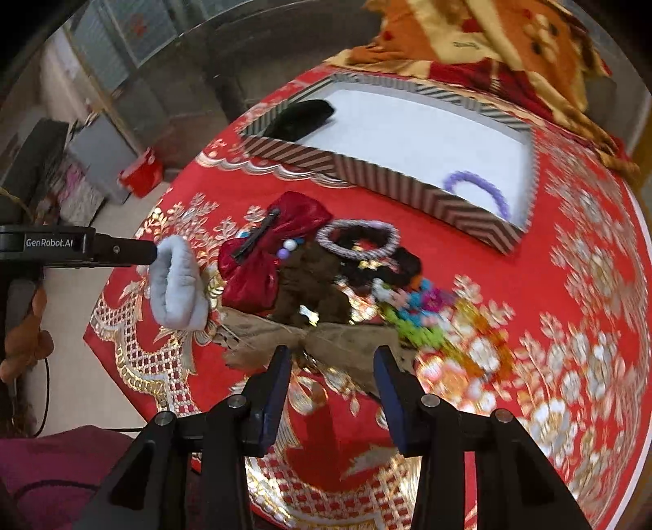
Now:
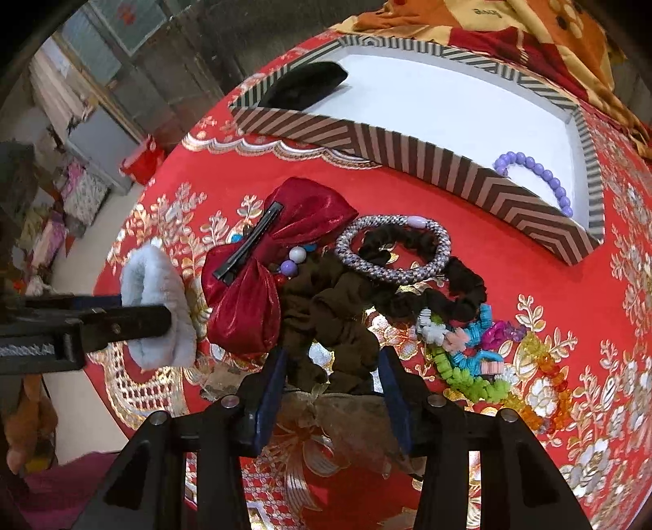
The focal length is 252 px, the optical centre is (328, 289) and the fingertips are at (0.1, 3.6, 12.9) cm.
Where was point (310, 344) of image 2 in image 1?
[299, 306]
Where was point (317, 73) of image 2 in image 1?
[310, 109]
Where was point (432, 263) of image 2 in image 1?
[383, 247]
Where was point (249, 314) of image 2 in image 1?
[255, 282]
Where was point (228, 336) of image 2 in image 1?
[238, 298]
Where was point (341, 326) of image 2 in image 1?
[322, 289]
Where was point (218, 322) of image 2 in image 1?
[230, 291]
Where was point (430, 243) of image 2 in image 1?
[385, 236]
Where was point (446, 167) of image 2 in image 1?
[399, 185]
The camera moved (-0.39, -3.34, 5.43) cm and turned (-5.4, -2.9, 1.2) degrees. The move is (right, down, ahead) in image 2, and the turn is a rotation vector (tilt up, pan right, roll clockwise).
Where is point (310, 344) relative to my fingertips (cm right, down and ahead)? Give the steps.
In image 1: (299, 306)
Lens distortion: small
With the camera's turn undone = (299, 306) rotated by (5.4, 2.9, -1.2) degrees = (312, 283)
Disparity in y = 283 − 344 = -61 px
Pixels from centre = 283 − 289 = -6 px
Depth = (focal length × move down − pixels from centre × move ahead) / disparity = (252 × (-3.34) − (-6) × 5.43) / (-61) = (-841.68 − (-32.58)) / (-61) = -809.1 / (-61) = 13.3 cm
Right of the camera = (x − centre x) × depth / focal length = (310 − 328) × 13.3 / 252 = -1.0 cm
Down from the camera = (y − centre y) × depth / focal length = (344 − 289) × 13.3 / 252 = 2.9 cm
Offset = (right, down, depth) − fingertips = (-1.0, 2.9, 13.3) − (0.1, 3.6, 12.9) = (-1.1, -0.7, 0.4) cm
Between the fingers? maybe
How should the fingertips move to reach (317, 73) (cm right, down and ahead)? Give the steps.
In image 1: (310, 109)
Lens distortion: too large to triangulate
Estimated depth ≈ 18.5 cm
Right of the camera ≈ -1.1 cm
Down from the camera ≈ -21.9 cm
Offset = (right, down, depth) − fingertips = (-1.1, -21.9, 18.5) − (0.1, 3.6, 12.9) = (-1.2, -25.5, 5.6) cm
Between the fingers? no
